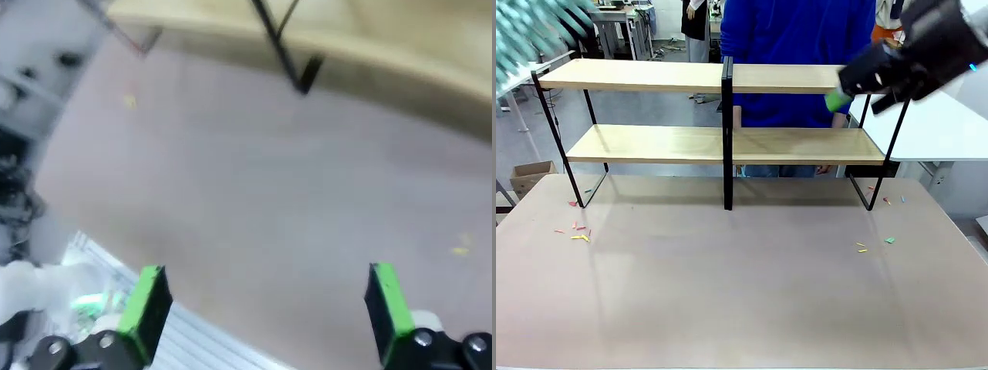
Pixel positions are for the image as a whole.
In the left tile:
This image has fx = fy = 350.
In this image, the depth of the shelves at x=416, y=26 is roughly 0.38 m.
From the viewpoint of this photo, pixel x=36, y=155 is 2.07 m away.
The estimated depth of pixel x=51, y=234 from the camera is 1.93 m.
For pixel x=39, y=28 versus pixel x=30, y=128, closer to the camera is pixel x=30, y=128.
